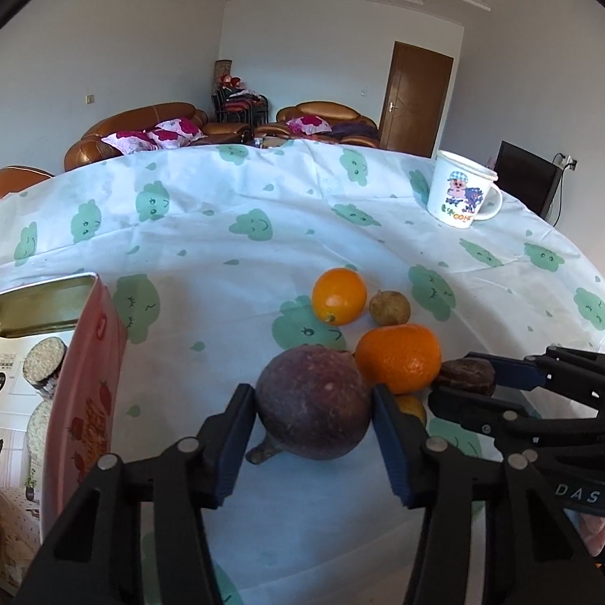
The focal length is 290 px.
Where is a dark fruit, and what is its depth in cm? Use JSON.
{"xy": [314, 404], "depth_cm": 9.7}
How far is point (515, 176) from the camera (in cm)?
136.4
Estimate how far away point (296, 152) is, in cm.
34.3
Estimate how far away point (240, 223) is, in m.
0.286
